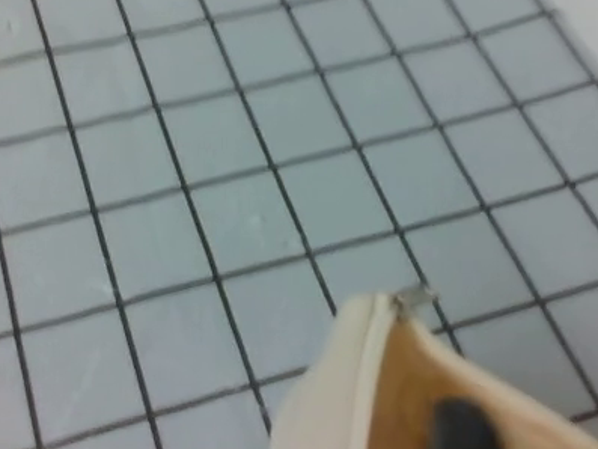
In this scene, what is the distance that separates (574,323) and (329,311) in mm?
113

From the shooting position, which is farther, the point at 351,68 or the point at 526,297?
the point at 351,68

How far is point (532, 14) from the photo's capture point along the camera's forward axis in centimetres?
53.6

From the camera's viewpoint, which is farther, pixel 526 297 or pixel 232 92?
pixel 232 92

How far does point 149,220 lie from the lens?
447 millimetres

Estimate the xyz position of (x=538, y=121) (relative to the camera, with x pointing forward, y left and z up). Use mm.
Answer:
(496, -128, 55)

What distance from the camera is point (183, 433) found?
38.4 cm

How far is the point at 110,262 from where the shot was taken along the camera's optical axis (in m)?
0.43

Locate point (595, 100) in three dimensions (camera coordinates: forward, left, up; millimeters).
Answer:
(505, -160, 67)

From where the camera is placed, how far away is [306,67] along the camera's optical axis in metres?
0.50

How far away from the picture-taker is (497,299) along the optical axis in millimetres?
428

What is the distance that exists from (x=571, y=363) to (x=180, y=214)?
0.637 ft

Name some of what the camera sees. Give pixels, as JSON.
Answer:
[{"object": "case", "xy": [384, 443]}]

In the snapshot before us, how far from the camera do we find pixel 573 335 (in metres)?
0.42

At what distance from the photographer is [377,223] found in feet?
1.47

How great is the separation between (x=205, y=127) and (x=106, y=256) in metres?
0.09

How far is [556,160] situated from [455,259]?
84 millimetres

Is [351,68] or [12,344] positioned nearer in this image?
[12,344]
